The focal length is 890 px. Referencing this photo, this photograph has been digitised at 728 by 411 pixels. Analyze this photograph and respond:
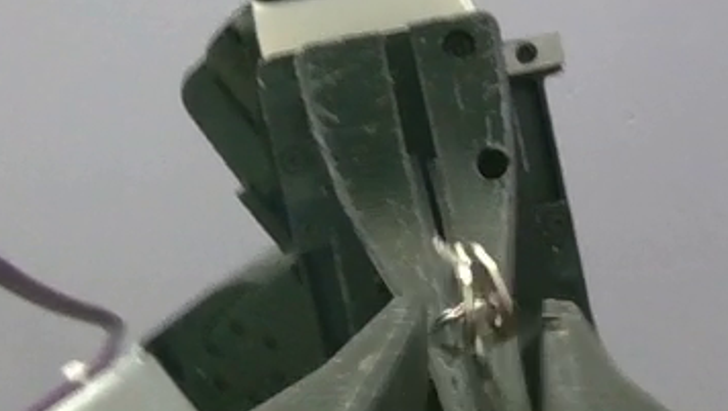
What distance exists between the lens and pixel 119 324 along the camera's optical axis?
69.6cm

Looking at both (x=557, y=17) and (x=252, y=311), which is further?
(x=557, y=17)

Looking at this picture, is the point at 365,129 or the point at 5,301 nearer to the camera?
the point at 365,129

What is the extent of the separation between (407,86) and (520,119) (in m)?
0.040

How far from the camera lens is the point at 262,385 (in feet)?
1.071

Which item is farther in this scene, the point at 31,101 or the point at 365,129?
the point at 31,101

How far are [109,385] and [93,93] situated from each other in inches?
14.55

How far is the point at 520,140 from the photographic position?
237mm

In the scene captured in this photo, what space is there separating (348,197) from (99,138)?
1.701 feet

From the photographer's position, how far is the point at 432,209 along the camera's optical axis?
0.656ft

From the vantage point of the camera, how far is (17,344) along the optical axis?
0.704 m

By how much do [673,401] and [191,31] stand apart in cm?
47.5

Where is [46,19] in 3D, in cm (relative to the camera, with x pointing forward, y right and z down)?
(67.8, -22.2, -13.3)

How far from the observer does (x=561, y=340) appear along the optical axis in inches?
4.64

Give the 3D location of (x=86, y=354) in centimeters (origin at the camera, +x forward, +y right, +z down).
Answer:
(70.5, -20.2, 11.1)

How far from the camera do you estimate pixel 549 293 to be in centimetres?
22.4

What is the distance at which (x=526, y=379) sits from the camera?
16.9 centimetres

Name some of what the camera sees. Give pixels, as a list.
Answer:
- key ring (475,295)
